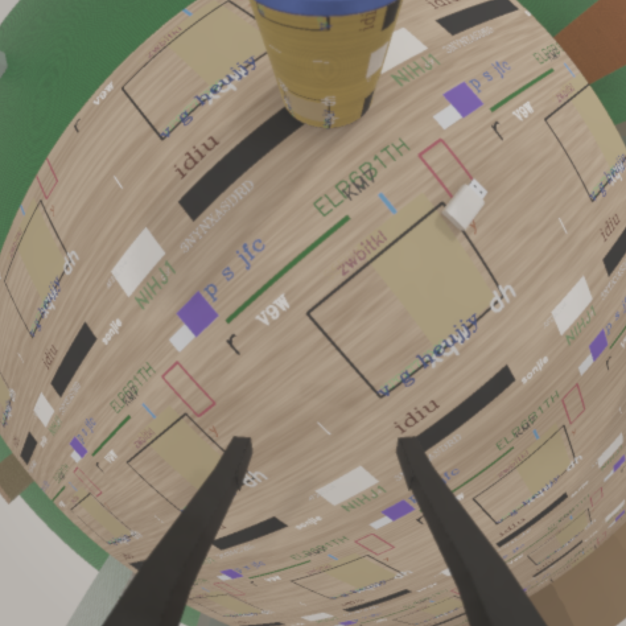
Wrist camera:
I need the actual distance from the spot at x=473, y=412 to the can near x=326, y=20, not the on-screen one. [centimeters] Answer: Just about 27.6 cm.
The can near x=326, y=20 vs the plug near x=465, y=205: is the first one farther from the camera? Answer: No
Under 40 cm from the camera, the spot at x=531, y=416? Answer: Yes
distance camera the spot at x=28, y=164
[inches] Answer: I'd estimate 41.2 in.
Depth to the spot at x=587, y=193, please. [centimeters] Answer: About 17.1 cm from the camera.
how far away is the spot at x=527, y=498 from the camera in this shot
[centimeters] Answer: 24.4 cm or so.
